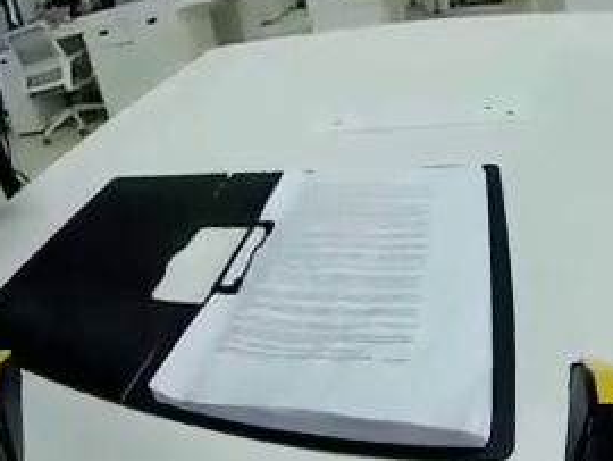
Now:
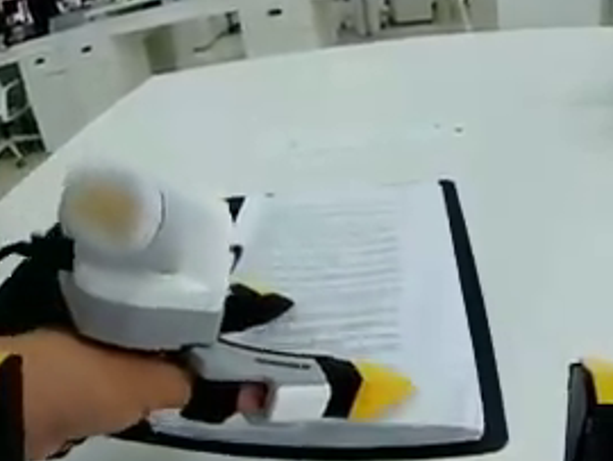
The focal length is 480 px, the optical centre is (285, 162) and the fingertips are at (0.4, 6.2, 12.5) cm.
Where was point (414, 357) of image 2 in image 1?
[428, 350]
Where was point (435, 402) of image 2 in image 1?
[442, 402]
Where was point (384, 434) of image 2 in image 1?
[385, 431]
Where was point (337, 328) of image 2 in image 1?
[356, 312]
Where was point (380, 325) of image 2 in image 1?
[400, 313]
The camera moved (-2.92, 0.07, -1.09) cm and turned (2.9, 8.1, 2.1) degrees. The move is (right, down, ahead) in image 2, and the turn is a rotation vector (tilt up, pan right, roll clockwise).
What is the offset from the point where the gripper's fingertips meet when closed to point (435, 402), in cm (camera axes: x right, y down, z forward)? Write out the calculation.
Same point in image 1: (442, 402)
Lens distortion: noticeable, but triangulation still works here
Corrected for the turn = (442, 402) rotated by (-2.9, -8.1, -2.1) degrees = (382, 419)
Disparity in x = 382 − 435 = -53 px
Pixels from centre = 382 − 285 = 97 px
Depth = (focal length × move right − pixels from centre × move ahead) / disparity = (480 × (-2.92) − 97 × (-1.09)) / (-53) = (-1401.6 − (-105.73)) / (-53) = -1295.87 / (-53) = 24.5 cm
Right of the camera ≈ 8.8 cm
Down from the camera ≈ 13.9 cm
Offset = (right, down, depth) − fingertips = (8.8, 13.9, 24.5) − (0.4, 6.2, 12.5) = (8.4, 7.7, 12.0) cm
Between the fingers? no
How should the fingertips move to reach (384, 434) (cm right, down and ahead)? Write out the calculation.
Same point in image 1: (385, 431)
Lens distortion: noticeable, but triangulation still works here
Corrected for the turn = (385, 431) rotated by (-2.9, -8.1, -2.1) degrees = (328, 455)
Disparity in x = 328 − 384 = -56 px
Pixels from centre = 328 − 285 = 43 px
Depth = (focal length × move right − pixels from centre × move ahead) / disparity = (480 × (-2.92) − 43 × (-1.09)) / (-56) = (-1401.6 − (-46.87)) / (-56) = -1354.73 / (-56) = 24.2 cm
Right of the camera ≈ 5.7 cm
Down from the camera ≈ 15.8 cm
Offset = (right, down, depth) − fingertips = (5.7, 15.8, 24.2) − (0.4, 6.2, 12.5) = (5.3, 9.6, 11.7) cm
Between the fingers? no
